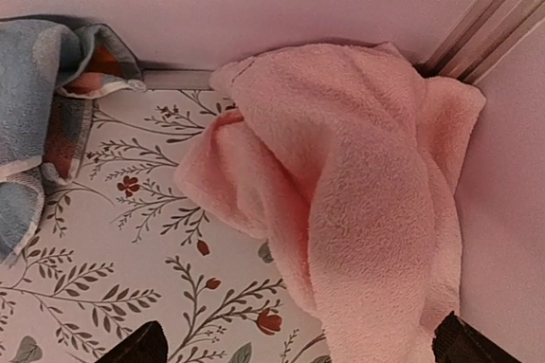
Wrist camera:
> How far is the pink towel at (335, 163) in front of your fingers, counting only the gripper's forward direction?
8.7 centimetres from the fingertips.
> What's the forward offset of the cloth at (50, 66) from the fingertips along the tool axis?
10.3 centimetres along the approach axis.
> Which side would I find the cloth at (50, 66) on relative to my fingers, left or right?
The answer is left.
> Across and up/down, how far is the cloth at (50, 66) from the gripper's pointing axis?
You'd move 15.2 centimetres to the left and 8.4 centimetres up.
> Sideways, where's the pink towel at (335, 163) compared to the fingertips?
1.8 centimetres to the right, roughly.
